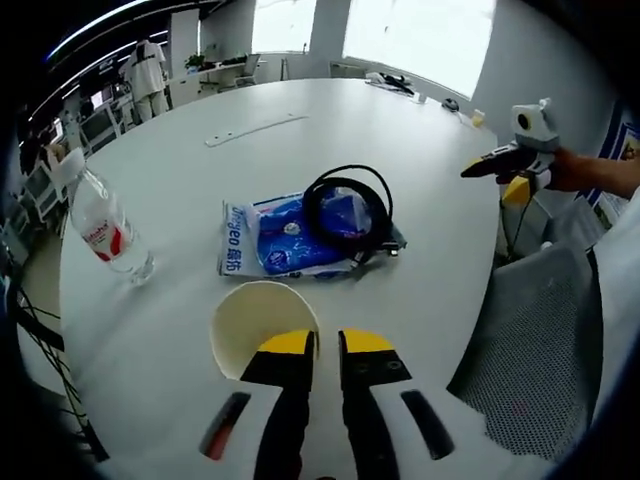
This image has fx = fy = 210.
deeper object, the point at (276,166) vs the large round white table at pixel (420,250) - the point at (276,166)
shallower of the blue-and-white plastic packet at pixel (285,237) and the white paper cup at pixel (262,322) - the white paper cup
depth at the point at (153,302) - 173 mm
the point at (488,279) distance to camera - 253 mm
